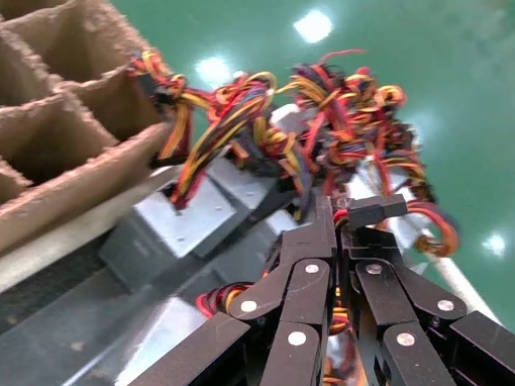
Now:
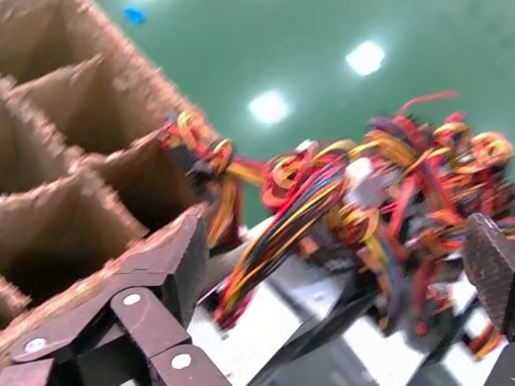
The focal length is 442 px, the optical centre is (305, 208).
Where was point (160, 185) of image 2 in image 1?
[125, 109]
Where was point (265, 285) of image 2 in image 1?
[209, 182]
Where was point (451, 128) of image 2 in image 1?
[359, 78]
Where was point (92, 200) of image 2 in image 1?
[73, 115]
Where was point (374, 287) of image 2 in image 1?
[292, 190]
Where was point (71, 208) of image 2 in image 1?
[55, 121]
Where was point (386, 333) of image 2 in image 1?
[299, 223]
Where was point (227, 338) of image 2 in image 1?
[180, 215]
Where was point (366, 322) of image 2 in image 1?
[284, 213]
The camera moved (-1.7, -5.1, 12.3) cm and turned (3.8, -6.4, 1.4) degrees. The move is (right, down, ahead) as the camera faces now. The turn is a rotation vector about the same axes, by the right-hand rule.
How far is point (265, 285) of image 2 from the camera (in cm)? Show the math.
Same point in image 1: (209, 182)
Lens distortion: small
With the camera's turn undone = (209, 182) rotated by (-3.8, 6.4, -1.4) degrees = (260, 213)
Disparity in y = 213 - 285 = -72 px
Pixels from centre = 213 - 208 = 5 px
Depth = (focal length × move down - pixels from centre × move ahead) / disparity = (442 × (-5.1) - 5 × 12.3) / (-72) = (-2254.2 - 61.5) / (-72) = -2315.7 / (-72) = 32.2 cm
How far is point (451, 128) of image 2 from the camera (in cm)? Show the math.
Same point in image 1: (359, 78)
Lens distortion: small
With the camera's turn undone = (359, 78) rotated by (-3.8, 6.4, -1.4) degrees = (406, 105)
Disparity in x = 406 - 451 = -45 px
Pixels from centre = 406 - 305 = 101 px
Depth = (focal length × move right - pixels from centre × move ahead) / disparity = (442 × (-1.7) - 101 × 12.3) / (-45) = (-751.4 - 1242.3) / (-45) = -1993.7 / (-45) = 44.3 cm
